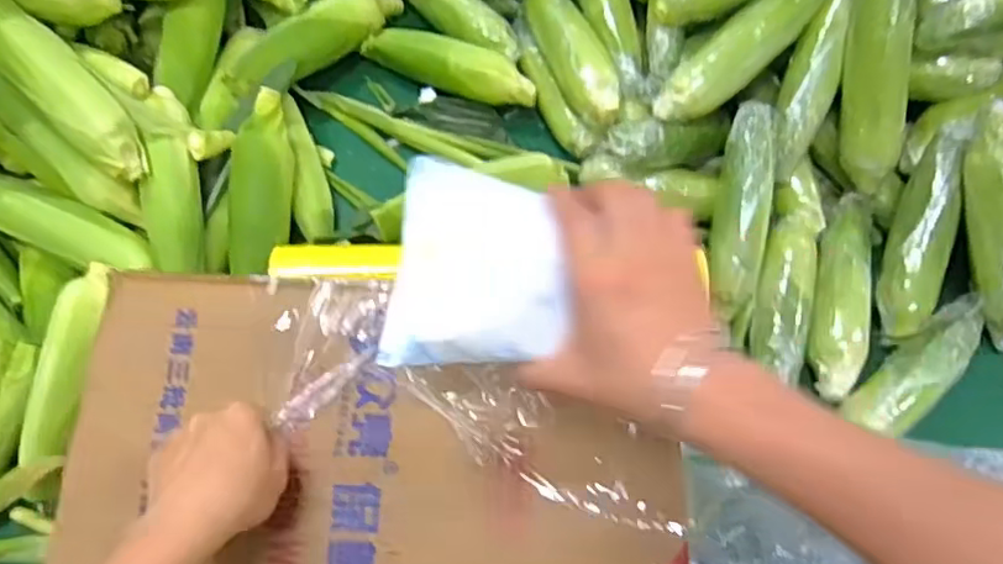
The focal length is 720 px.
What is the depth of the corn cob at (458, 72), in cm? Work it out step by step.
Opposite edges: (365, 42), (535, 92)
Real span ~ 20.5 cm
Span in the image = sqrt((535 - 365)**2 + (92 - 42)**2) = 177 px
Depth = focal length * real span / span in the image = 720 * 20.5 / 177 = 83.4 cm
